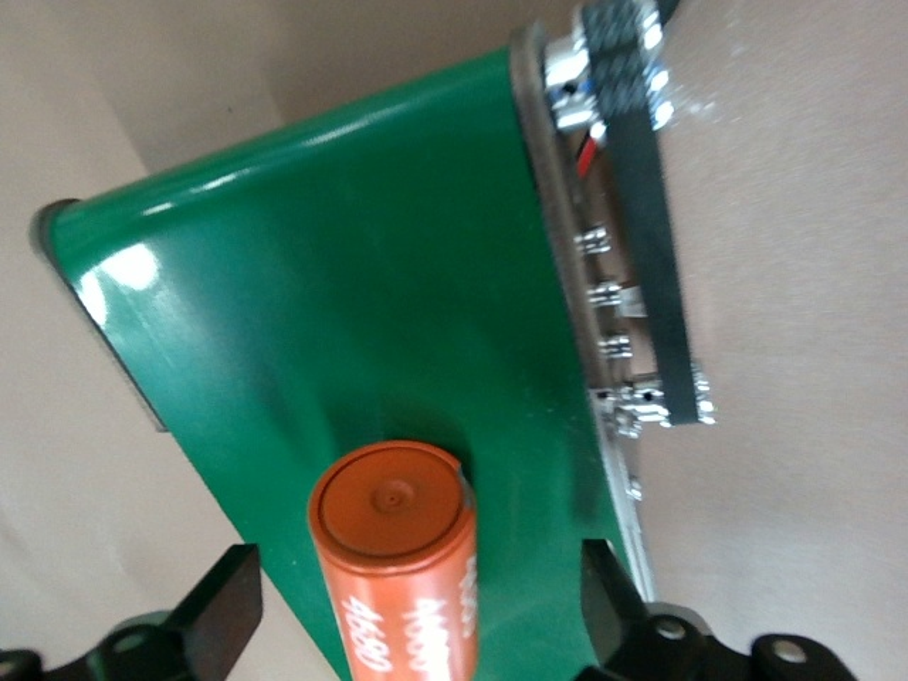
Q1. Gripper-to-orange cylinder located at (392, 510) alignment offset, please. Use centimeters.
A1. 0.7 cm left, 2.1 cm up

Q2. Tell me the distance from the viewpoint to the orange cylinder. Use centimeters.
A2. ~14.3 cm

